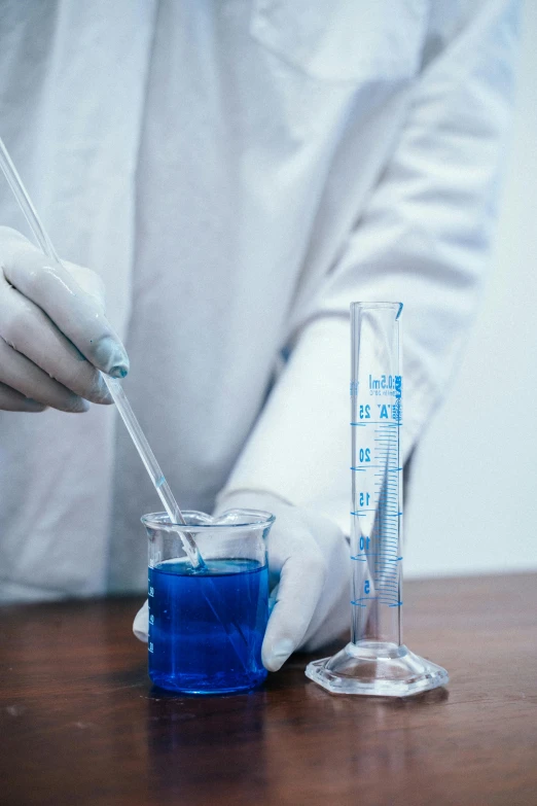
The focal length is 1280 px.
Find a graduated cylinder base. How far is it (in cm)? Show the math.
Pixel: (377, 671)
Edge pixels: (306, 668), (446, 673)
Size in the image = √((446 − 306)² + (673 − 668)²) = 140 px
Physical size ≈ 5.8 cm
Depth = focal length × physical size ÷ size in the image = 1280 × 5.8 ÷ 140 = 53.0 cm
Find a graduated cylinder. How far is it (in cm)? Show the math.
Pixel: (376, 472)
Edge pixels: (376, 303), (376, 639)
Size in the image = 639 − 303 = 336 px
Physical size ≈ 14.1 cm
Depth = focal length × physical size ÷ size in the image = 1280 × 14.1 ÷ 336 = 53.7 cm
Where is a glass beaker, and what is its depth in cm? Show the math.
Pixel: (208, 600)
Edge pixels: (202, 693), (212, 518)
Size in the image = √((212 − 202)² + (693 − 518)²) = 175 px
Physical size ≈ 7.0 cm
Depth = focal length × physical size ÷ size in the image = 1280 × 7.0 ÷ 175 = 51.2 cm
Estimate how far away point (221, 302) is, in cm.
74.6
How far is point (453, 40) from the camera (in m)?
0.779
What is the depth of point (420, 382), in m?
0.732
